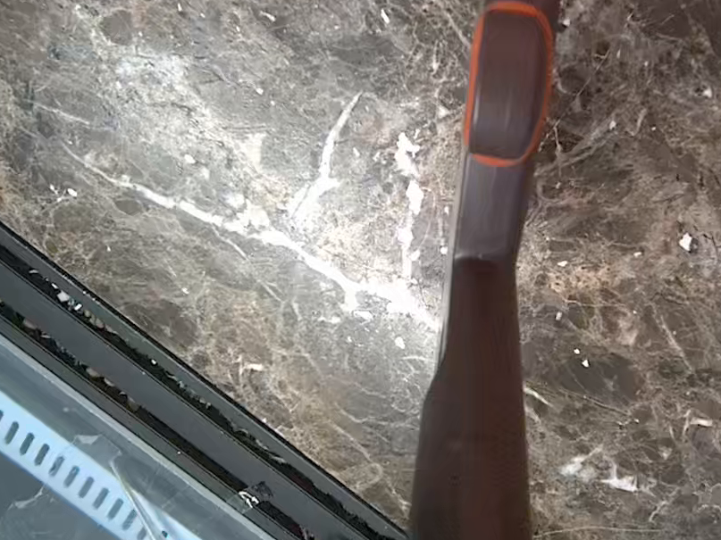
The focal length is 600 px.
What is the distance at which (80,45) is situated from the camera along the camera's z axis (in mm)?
330

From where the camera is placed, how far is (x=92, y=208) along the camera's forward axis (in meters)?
0.357

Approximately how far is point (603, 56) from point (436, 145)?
3.50 inches

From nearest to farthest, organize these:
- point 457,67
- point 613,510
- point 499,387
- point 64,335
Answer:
point 499,387 < point 457,67 < point 613,510 < point 64,335

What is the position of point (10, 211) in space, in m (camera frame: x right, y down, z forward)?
(-0.190, -0.031, 0.371)

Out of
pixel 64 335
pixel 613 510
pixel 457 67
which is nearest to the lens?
pixel 457 67

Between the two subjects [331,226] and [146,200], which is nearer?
[331,226]

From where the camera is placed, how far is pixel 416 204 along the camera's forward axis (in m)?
0.308

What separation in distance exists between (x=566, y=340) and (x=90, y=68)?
28.1cm

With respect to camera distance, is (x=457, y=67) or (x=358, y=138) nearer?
(x=457, y=67)

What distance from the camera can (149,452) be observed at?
0.393m

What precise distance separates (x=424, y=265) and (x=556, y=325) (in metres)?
0.075

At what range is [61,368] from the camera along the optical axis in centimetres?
39.4

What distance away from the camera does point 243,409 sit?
0.374 meters

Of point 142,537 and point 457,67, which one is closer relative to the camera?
point 457,67

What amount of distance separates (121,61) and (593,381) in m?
0.291

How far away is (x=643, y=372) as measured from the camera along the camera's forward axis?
302 mm

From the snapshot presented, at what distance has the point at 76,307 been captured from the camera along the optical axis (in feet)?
1.256

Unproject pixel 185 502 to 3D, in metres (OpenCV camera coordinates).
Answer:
(-0.103, 0.134, 0.399)

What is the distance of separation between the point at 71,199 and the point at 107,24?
0.303ft

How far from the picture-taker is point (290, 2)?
0.968 feet

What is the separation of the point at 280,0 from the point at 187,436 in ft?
0.795

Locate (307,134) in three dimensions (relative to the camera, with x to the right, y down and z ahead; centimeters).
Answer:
(-2.4, -6.5, 31.2)
